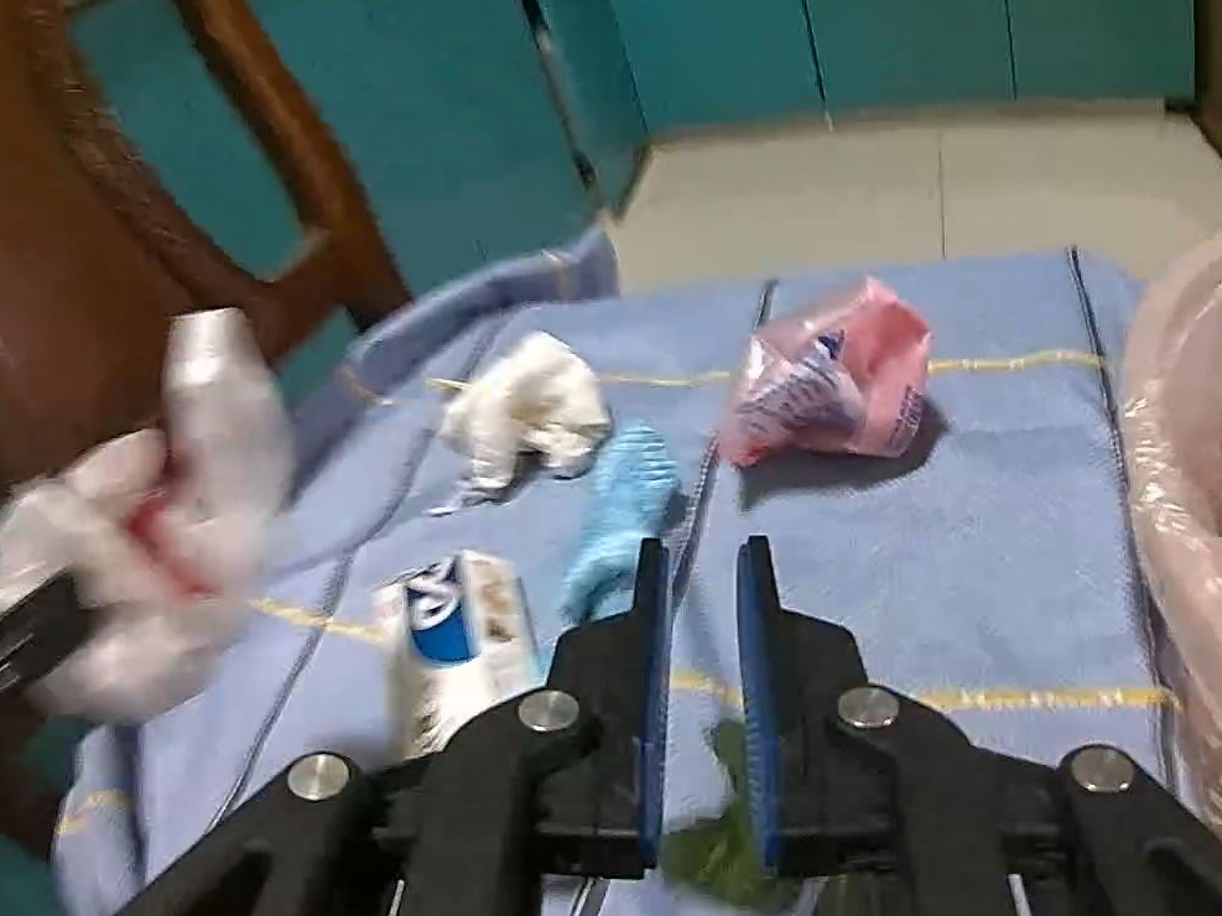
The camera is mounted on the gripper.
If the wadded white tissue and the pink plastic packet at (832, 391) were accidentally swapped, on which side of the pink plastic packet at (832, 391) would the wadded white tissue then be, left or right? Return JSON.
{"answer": "right"}

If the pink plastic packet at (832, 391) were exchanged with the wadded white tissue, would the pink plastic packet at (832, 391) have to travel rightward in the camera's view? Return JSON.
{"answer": "no"}

